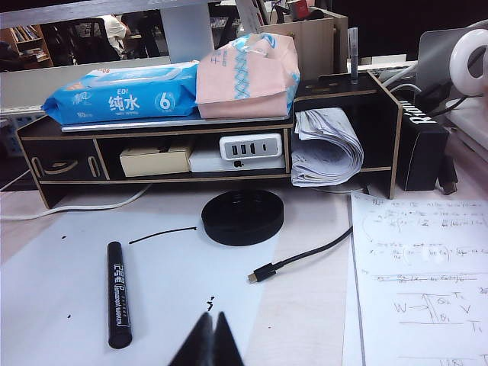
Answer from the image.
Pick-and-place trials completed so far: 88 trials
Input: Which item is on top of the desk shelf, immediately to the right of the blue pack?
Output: The pink packet
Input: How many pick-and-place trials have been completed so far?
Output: So far, 88 trials have been completed.
Input: Report the distance the pink packet near column 248, row 72 lies ahead of the fingertips along the gripper's heading. Give it in inches.
Output: Roughly 13.7 inches.
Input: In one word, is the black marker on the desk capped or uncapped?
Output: Capped
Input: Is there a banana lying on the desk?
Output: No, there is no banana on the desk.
Input: On which side, left or right, of the fingers is the blue wipes pack near column 123, row 94?
Output: Left.
